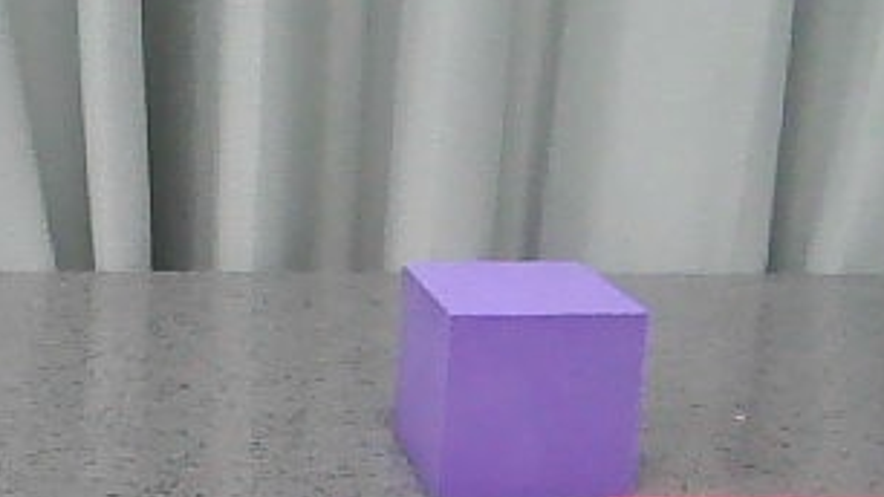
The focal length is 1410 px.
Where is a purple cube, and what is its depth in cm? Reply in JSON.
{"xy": [524, 356], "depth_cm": 41.2}
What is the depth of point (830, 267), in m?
0.718
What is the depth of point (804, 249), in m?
0.726
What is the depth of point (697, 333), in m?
0.601
